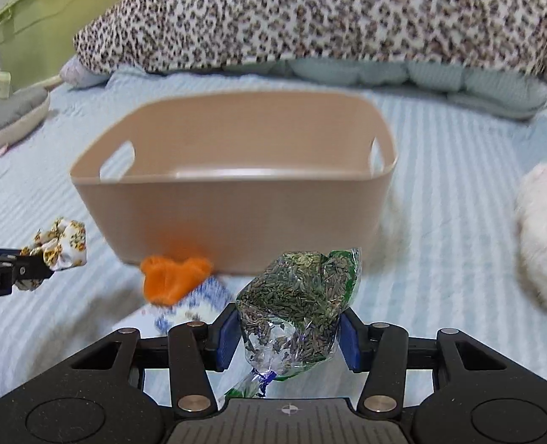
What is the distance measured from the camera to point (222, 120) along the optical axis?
39.3cm

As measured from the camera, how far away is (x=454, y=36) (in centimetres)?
51.4

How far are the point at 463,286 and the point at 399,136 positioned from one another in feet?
1.046

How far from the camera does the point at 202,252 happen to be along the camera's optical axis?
271mm

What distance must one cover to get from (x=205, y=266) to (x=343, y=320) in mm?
168

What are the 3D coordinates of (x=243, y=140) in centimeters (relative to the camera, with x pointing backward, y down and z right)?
(-40.7, -10.8, -4.0)

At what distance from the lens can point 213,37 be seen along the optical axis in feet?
2.363

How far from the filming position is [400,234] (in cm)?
32.2

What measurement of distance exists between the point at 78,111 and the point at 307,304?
0.840 metres

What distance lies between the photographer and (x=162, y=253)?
283 mm

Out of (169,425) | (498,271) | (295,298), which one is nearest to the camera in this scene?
(169,425)

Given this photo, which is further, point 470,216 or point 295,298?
point 470,216

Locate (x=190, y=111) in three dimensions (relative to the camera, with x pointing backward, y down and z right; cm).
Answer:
(-38.8, -14.6, -11.0)

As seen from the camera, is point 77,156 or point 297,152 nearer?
point 297,152

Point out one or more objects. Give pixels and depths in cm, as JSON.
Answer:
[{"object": "bin", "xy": [241, 213], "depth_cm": 23.3}]

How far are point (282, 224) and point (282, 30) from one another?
2.048ft

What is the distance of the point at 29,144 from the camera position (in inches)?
23.19

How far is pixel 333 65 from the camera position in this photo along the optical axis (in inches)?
27.18
